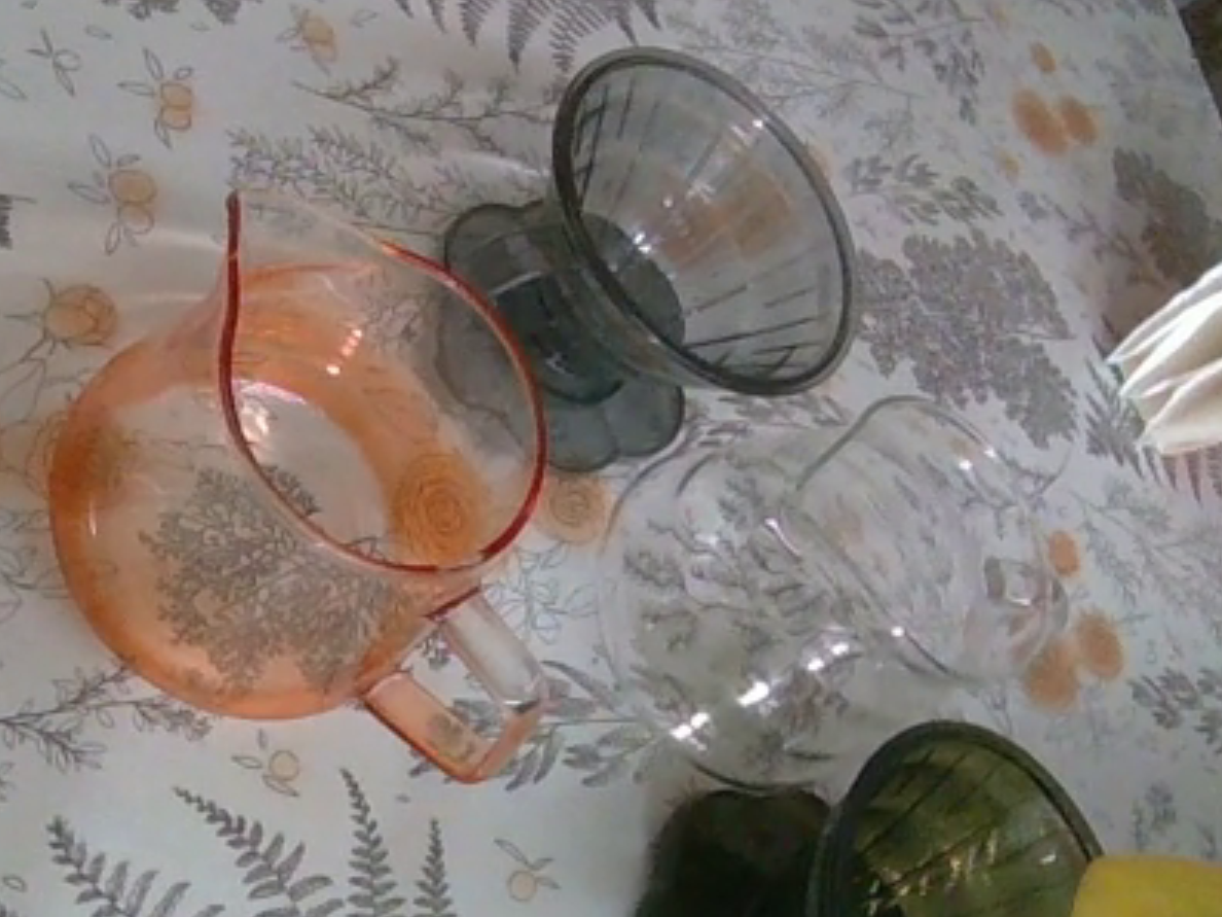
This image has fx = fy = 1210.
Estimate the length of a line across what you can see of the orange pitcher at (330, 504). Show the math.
Physical span ≈ 11.4 cm
Opposite edges: (234, 716), (438, 270)
Apparent span = √((438 - 234)² + (716 - 270)²) = 490 px
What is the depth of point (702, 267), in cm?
37.4
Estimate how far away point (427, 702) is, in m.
0.285
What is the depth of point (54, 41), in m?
0.336
